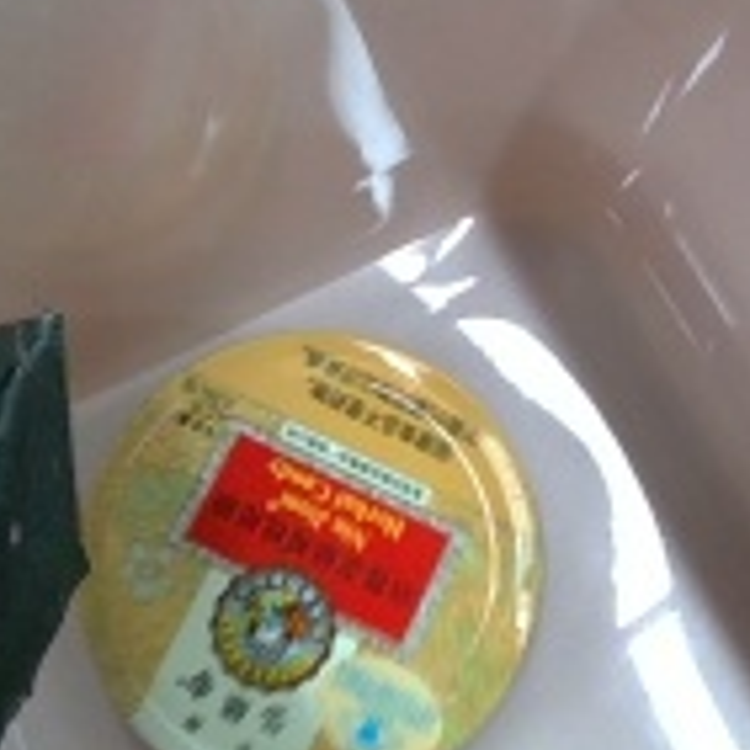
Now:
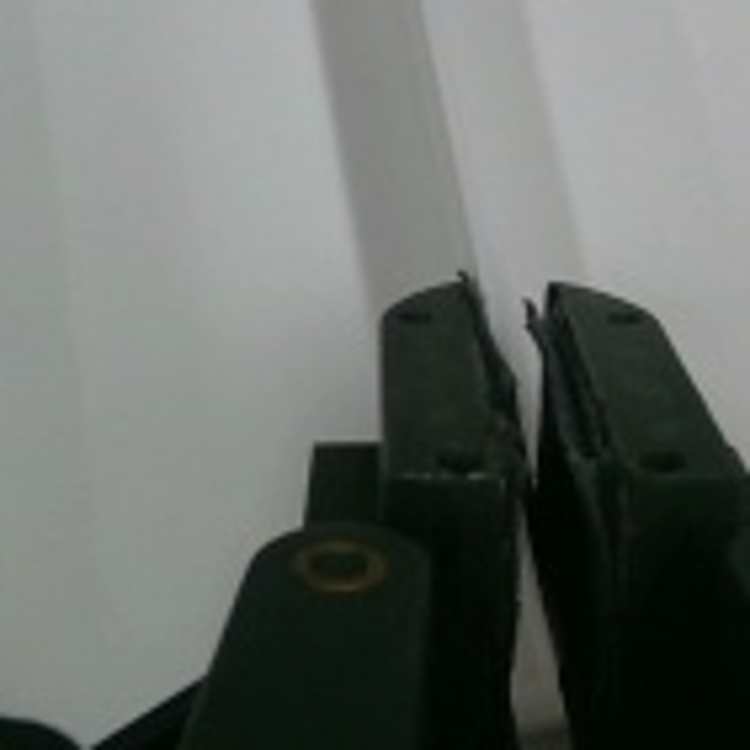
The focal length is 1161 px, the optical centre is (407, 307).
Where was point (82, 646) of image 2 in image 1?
out of view
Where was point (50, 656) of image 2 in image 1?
out of view
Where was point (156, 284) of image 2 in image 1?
out of view
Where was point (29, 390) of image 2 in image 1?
out of view
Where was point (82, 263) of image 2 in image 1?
out of view
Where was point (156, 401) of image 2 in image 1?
out of view
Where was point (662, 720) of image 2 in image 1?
on the gripper
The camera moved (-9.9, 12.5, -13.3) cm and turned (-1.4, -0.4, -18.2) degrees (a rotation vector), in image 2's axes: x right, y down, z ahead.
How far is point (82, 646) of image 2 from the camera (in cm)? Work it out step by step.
In image 1: out of view, so can't triangulate
Depth by eye ≈ 18.8 cm
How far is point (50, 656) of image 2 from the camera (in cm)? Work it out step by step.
In image 1: out of view, so can't triangulate
Depth by eye ≈ 18.8 cm
